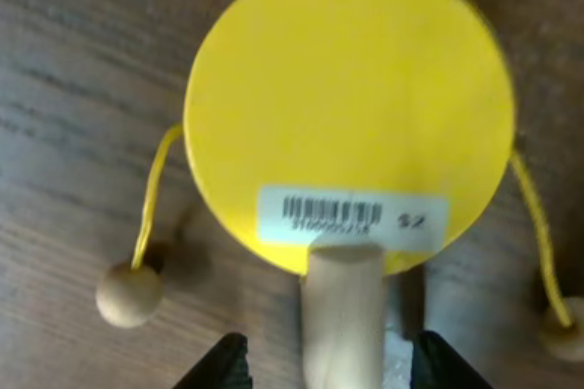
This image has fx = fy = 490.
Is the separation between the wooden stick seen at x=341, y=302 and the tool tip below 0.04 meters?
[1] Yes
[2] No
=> [1] Yes
